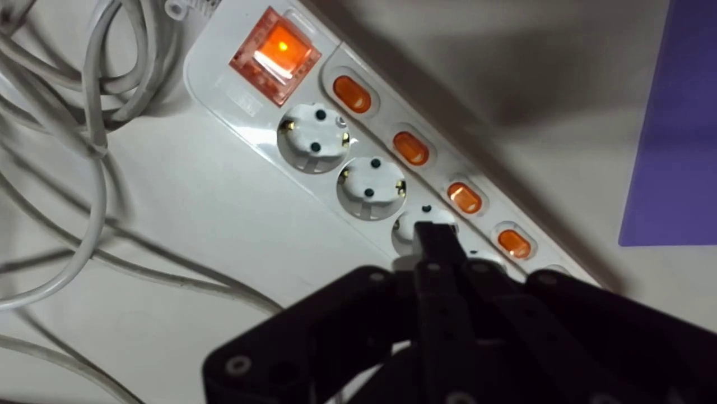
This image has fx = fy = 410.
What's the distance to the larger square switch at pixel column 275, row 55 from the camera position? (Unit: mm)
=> 203 mm
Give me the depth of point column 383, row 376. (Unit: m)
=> 0.087 m
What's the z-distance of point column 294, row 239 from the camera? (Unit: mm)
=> 291 mm
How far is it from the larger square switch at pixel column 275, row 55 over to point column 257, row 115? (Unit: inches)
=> 1.3 in
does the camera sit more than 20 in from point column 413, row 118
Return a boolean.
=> False
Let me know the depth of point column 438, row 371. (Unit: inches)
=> 3.0 in
